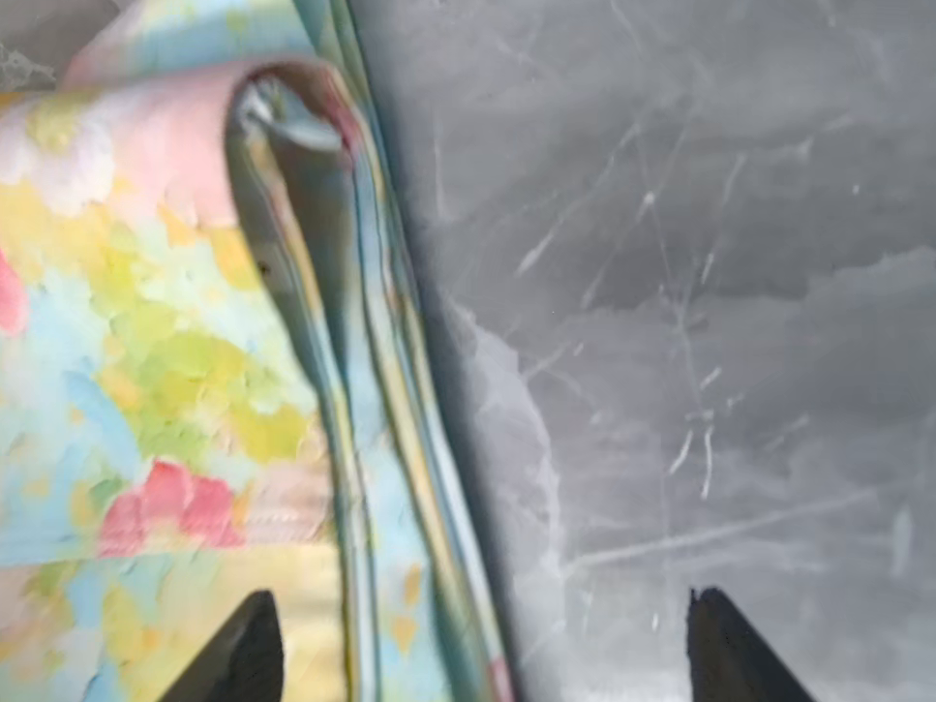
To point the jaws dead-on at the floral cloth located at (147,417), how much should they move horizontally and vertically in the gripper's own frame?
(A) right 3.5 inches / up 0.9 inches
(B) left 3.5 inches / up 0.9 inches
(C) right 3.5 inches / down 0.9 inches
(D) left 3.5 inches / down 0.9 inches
D

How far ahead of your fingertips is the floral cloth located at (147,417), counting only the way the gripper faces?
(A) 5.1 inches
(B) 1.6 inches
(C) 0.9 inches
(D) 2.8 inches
D

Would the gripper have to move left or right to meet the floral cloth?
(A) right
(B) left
B

